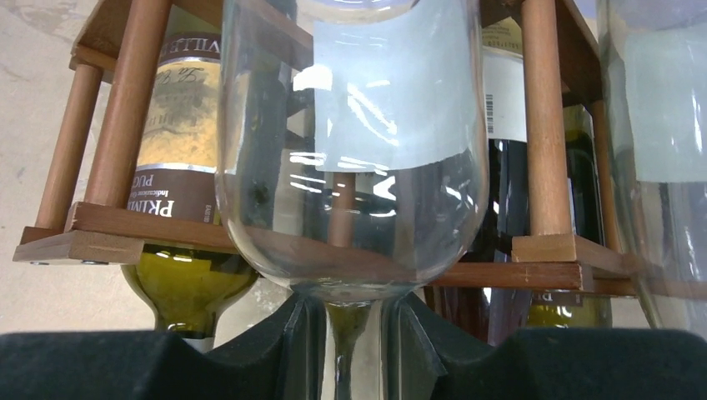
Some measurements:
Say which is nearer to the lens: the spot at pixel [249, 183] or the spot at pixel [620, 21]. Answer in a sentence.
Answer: Between the spot at pixel [620, 21] and the spot at pixel [249, 183], the nearer to the camera turns out to be the spot at pixel [249, 183].
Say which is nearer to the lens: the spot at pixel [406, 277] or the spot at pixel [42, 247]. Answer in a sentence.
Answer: Between the spot at pixel [42, 247] and the spot at pixel [406, 277], the nearer to the camera turns out to be the spot at pixel [406, 277].
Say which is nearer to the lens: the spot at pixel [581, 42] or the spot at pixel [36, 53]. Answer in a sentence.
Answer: Between the spot at pixel [36, 53] and the spot at pixel [581, 42], the nearer to the camera turns out to be the spot at pixel [581, 42].
